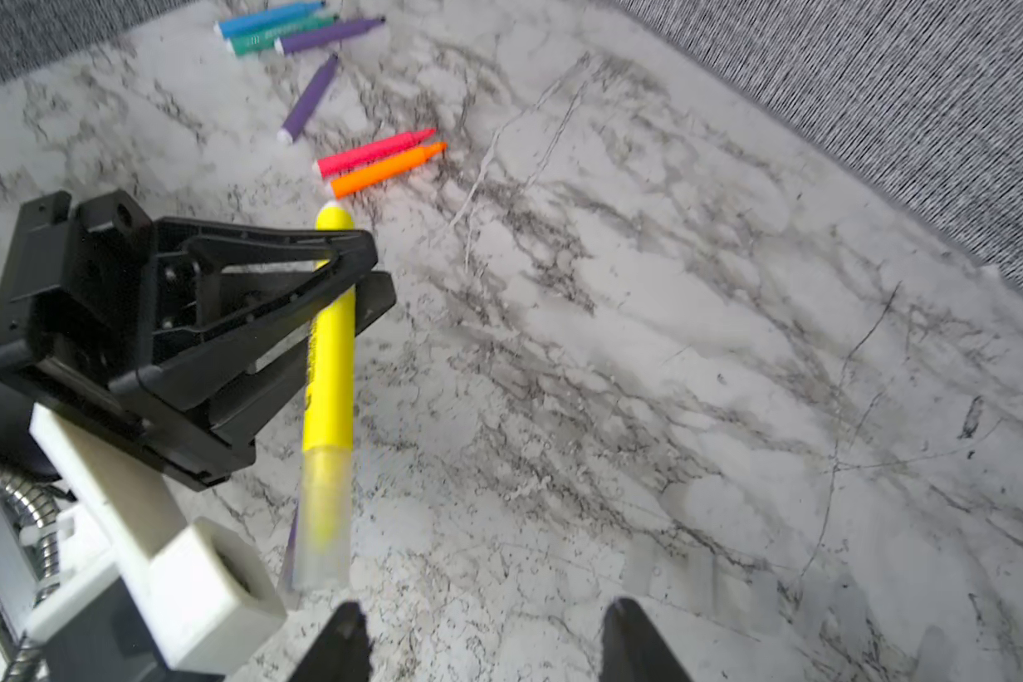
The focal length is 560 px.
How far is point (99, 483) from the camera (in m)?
0.155
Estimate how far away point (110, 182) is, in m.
0.498
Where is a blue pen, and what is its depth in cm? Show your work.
Position in the image: (275, 16)
Edges: (218, 31), (323, 1)
Size in pixels = sqrt((323 - 218)**2 + (31 - 1)**2) = 109 px
Real size ~ 11.6 cm
Distance from the camera = focal length * real size / size in pixels = 560 * 11.6 / 109 = 59.6 cm
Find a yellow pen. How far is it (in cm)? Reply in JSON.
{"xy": [330, 362], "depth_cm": 18.7}
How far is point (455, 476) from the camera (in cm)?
40.1
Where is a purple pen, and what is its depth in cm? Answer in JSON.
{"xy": [314, 92], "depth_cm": 55.6}
